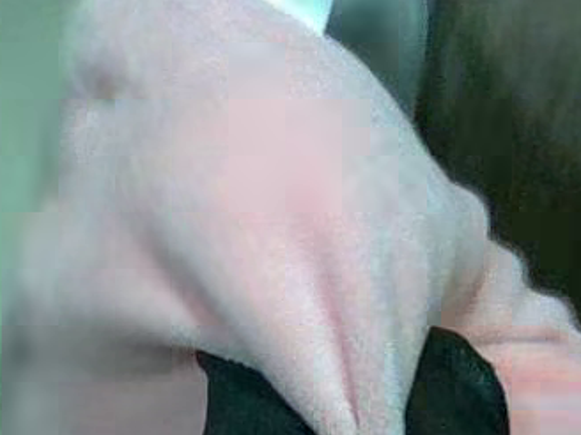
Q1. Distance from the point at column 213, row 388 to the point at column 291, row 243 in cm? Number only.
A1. 1.7

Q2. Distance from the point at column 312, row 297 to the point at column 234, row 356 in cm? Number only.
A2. 1.1

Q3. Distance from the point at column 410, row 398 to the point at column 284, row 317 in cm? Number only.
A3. 1.4

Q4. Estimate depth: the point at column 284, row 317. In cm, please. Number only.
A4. 6.9

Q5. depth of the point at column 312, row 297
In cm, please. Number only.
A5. 6.9

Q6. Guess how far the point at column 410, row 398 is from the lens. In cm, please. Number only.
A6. 6.6

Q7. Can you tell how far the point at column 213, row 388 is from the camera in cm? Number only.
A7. 7.4

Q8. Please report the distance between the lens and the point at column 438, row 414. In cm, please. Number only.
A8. 6.5

